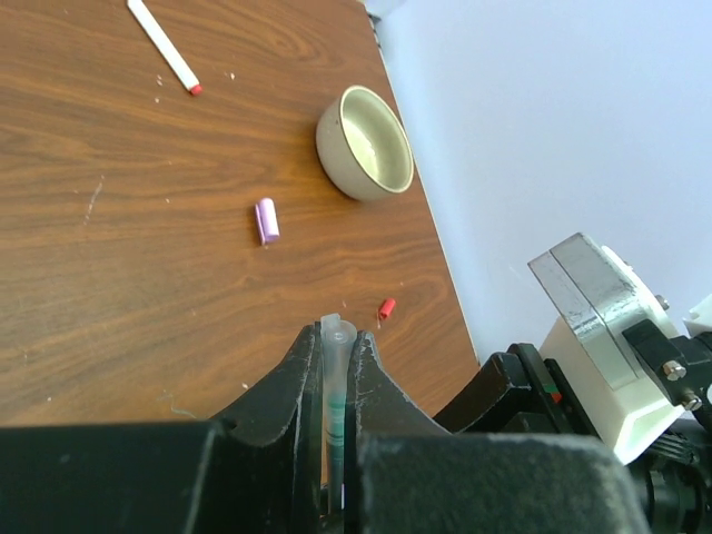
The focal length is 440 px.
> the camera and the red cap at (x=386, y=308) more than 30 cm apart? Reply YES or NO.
YES
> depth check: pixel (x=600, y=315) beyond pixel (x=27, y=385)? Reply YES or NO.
NO
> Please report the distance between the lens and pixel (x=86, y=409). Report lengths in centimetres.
approx. 28.8 cm
